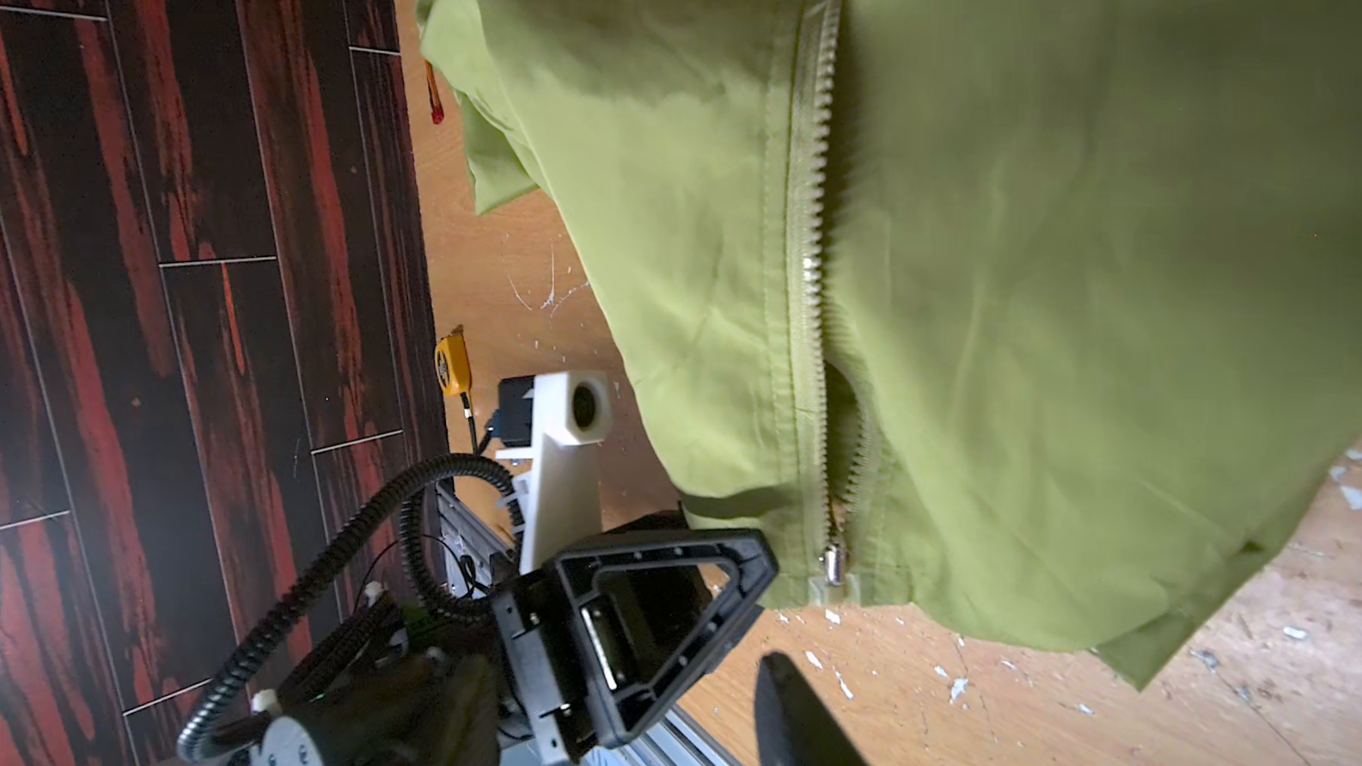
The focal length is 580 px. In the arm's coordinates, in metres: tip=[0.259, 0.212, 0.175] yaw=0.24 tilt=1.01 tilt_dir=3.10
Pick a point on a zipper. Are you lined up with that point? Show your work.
Zipper: at (813, 207)
Where the gripper would land if lowered straight down: (961, 500)
Gap right in the picture ≈ -0.033 m
Gap up in the picture ≈ 0.072 m
Picture right, in the arm's axes = (cos(yaw), sin(yaw)) = (cos(0.24), sin(0.24)) = (0.971, 0.238)
Picture up, in the arm's axes = (-sin(yaw), cos(yaw)) = (-0.238, 0.971)
Move = gap right × picture right + gap up × picture up = -0.033 × (0.971, 0.238) + 0.072 × (-0.238, 0.971) = (-0.049, 0.062) m
Goal = tip + move = (0.259, 0.212) + (-0.049, 0.062) = (0.210, 0.274) m
Length of the move = √((-0.049)² + 0.062²) = 0.079 m
Lined up (within 0.02 m)? 0.079 ≥ 0.02, so no
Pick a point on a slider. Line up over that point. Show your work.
Slider: at (830, 564)
Where the gripper would land if lowered straight down: (961, 500)
Gap right in the picture ≈ -0.038 m
Gap up in the picture ≈ -0.038 m
Picture right, in the arm's axes = (cos(yaw), sin(yaw)) = (cos(0.24), sin(0.24)) = (0.971, 0.238)
Picture up, in the arm's axes = (-sin(yaw), cos(yaw)) = (-0.238, 0.971)
Move = gap right × picture right + gap up × picture up = -0.038 × (0.971, 0.238) + (-0.038) × (-0.238, 0.971) = (-0.028, -0.046) m
Goal = tip + move = (0.259, 0.212) + (-0.028, -0.046) = (0.231, 0.166) m
Length of the move = √((-0.028)² + (-0.046)²) = 0.054 m
Lined up already (within 0.02 m)? 0.054 ≥ 0.02, so no
